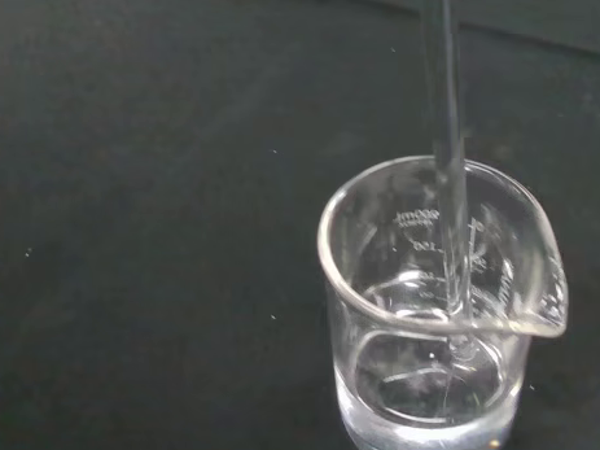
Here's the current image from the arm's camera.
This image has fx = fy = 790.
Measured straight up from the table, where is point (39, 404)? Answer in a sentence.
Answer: Relative to the table, the height of point (39, 404) is 0mm.
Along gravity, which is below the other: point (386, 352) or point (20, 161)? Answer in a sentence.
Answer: Of point (386, 352) and point (20, 161), point (20, 161) is lower.
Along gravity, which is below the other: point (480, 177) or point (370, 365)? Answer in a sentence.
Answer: The one that's lower is point (370, 365).
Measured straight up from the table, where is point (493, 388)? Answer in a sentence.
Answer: Point (493, 388) is 33mm above the table.
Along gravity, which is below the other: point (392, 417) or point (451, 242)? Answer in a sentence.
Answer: Of point (392, 417) and point (451, 242), point (392, 417) is lower.
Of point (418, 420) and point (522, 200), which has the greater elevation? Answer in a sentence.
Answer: Of point (418, 420) and point (522, 200), point (522, 200) is higher.
